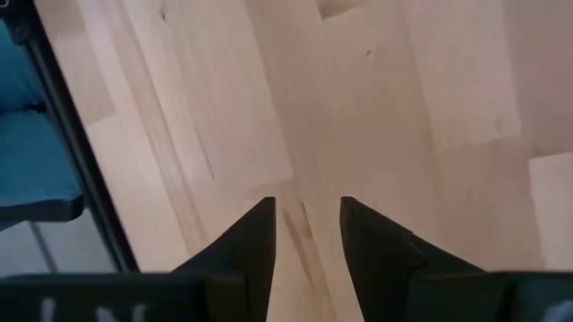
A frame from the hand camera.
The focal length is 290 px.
Q: What's the depth of the surface at column 82, row 73 in this frame? Tell me briefly.
A: The range from the camera to the surface at column 82, row 73 is 25.0 cm.
Q: distance from camera to the surface at column 385, row 13? Tell me briefly.
A: The distance between the lens and the surface at column 385, row 13 is 17.1 cm.
Q: Looking at this photo, what's the depth of the surface at column 93, row 150? Tell me briefly.
A: The surface at column 93, row 150 appears at a camera distance of 26.7 cm.
